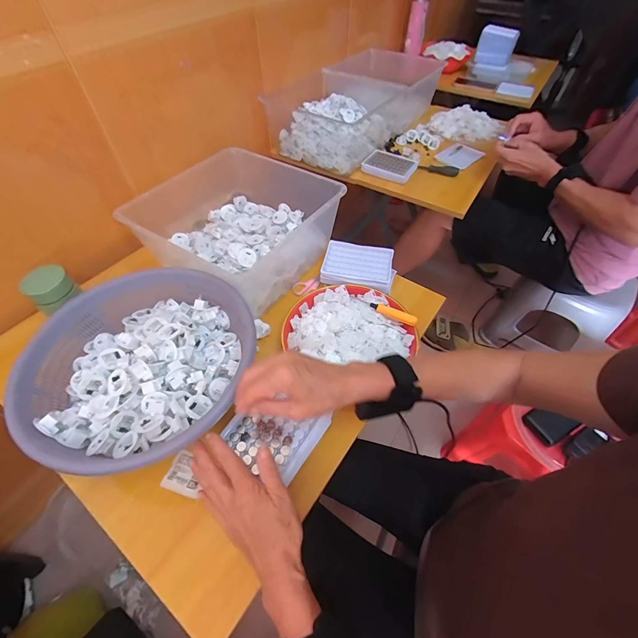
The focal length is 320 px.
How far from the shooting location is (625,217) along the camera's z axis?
63.9 cm

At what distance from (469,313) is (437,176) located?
58.2 centimetres

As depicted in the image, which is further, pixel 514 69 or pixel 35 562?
pixel 514 69

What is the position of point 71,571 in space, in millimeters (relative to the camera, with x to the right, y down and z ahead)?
(-590, 603, 772)

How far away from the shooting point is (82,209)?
1.961 ft

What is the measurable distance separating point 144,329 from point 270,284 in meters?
0.210

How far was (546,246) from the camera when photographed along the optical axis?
80.6 centimetres

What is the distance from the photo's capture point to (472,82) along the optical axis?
122.5 cm

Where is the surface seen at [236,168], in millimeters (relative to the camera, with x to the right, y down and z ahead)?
(-180, -331, 708)

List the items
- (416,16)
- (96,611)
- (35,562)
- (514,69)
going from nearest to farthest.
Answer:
(96,611) < (35,562) < (416,16) < (514,69)

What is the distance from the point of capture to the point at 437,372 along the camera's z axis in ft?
1.175

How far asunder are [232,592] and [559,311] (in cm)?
101.6

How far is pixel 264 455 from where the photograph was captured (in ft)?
1.104

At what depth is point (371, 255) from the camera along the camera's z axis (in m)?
0.637

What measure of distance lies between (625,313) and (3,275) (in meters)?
1.373

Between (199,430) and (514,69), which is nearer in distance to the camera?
(199,430)

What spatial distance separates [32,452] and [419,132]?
1.130 metres

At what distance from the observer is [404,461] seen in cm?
53.4

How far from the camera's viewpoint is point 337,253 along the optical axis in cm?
63.8

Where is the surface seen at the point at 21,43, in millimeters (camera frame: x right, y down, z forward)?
(-410, -379, 445)

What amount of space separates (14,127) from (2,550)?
88.4cm

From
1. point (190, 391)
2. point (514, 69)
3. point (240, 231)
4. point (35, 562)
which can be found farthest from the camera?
point (514, 69)

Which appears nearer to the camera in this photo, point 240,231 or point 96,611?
point 240,231
